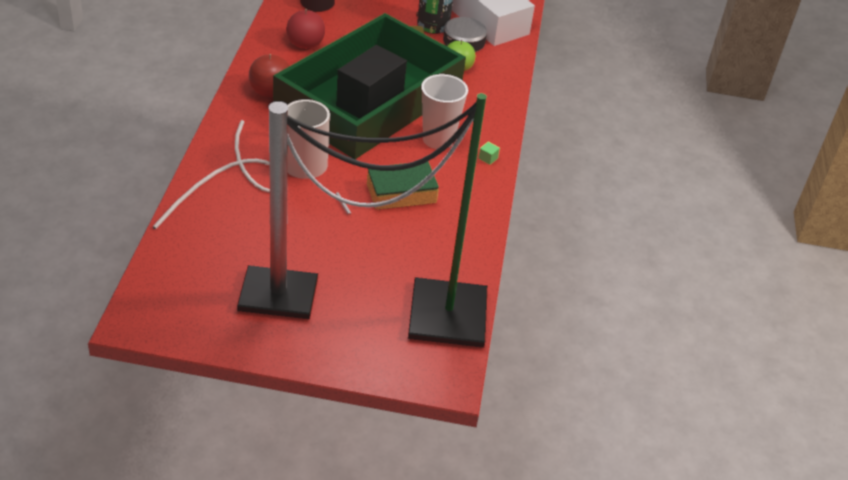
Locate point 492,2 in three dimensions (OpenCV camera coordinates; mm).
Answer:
(136, -473, 2228)

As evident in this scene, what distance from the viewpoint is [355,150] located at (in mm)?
1930

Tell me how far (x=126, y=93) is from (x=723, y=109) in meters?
1.852

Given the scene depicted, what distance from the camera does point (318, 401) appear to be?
2.576 meters

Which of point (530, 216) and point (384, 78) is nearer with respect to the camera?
point (384, 78)

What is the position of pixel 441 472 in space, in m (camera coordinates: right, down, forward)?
(0.039, 0.512, 2.465)

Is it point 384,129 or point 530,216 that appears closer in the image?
point 384,129

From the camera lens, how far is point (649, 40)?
12.504 ft

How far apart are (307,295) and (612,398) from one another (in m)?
1.196

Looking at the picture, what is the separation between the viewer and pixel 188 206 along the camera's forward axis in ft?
5.977

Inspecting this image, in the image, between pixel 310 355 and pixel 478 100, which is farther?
pixel 310 355

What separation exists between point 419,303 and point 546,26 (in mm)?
2319

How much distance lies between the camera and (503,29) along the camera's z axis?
2225 mm

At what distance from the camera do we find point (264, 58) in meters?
2.016

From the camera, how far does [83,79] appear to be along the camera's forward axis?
3.372 metres

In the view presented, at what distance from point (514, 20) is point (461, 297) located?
74.8cm

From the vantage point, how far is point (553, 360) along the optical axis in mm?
2730
